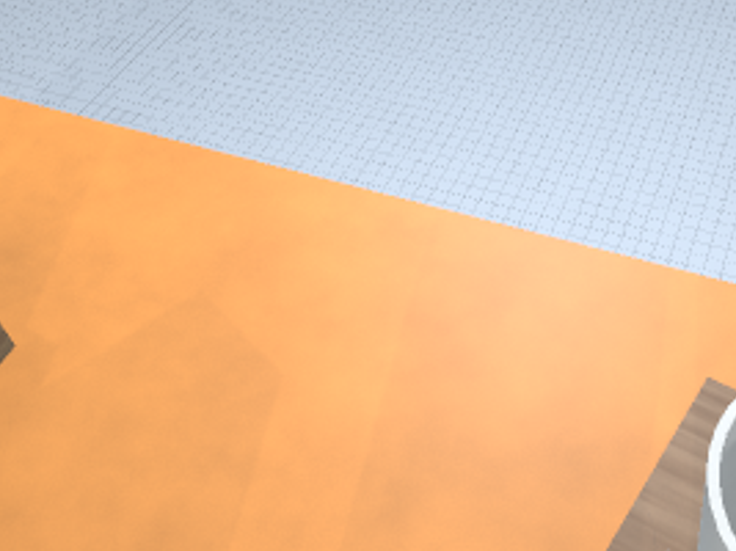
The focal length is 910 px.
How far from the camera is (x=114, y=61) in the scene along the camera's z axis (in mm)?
1789

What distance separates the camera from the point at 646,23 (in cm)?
171.5

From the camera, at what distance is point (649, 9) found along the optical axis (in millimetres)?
1743

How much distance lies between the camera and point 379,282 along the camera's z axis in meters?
0.407

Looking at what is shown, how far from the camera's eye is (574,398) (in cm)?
35.5

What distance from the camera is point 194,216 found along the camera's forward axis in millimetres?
447
